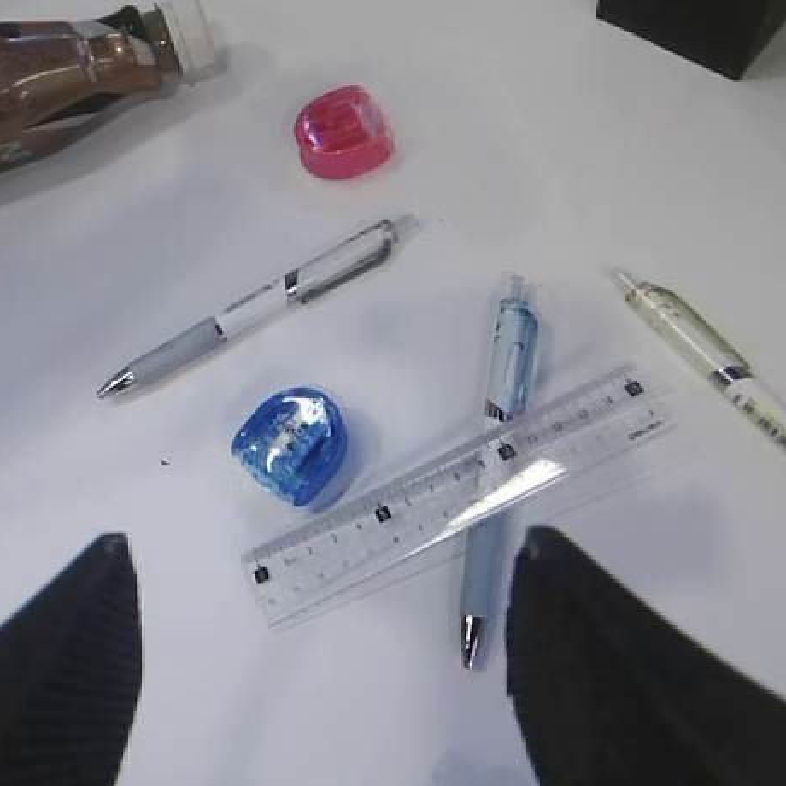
<question>To centre the blue pen at x=515, y=328, which direction would be counterproductive to pan, left or right?</question>
<answer>left</answer>
<question>If a divider were set up midway between the blue pen at x=515, y=328 and the pink sharpener, which compartment would the blue pen at x=515, y=328 end up in, from the camera's view: left or right?</question>
<answer>right</answer>
<question>In pixel coordinates where y counts downward from the top row, which of the blue pen at x=515, y=328 or the pink sharpener has the larger y value?</question>
<answer>the blue pen</answer>
